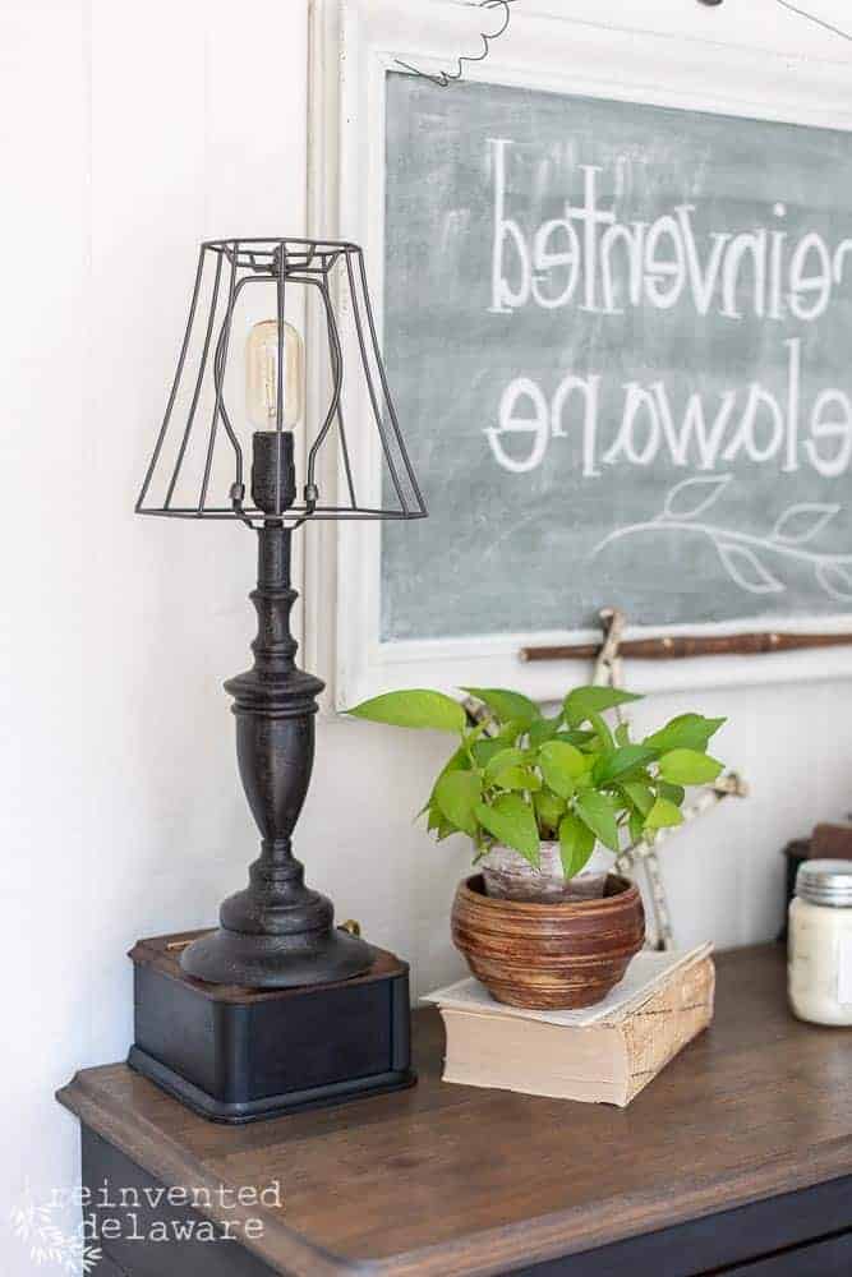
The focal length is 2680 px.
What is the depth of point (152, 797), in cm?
198.1
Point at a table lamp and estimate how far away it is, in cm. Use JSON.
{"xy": [277, 501], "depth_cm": 182.3}
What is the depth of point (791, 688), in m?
2.32
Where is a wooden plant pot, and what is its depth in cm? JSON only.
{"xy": [549, 945], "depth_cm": 187.0}
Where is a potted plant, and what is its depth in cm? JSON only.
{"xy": [551, 830], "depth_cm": 192.8}
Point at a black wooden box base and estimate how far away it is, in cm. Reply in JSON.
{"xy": [268, 1038], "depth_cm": 182.7}
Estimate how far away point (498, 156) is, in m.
2.07
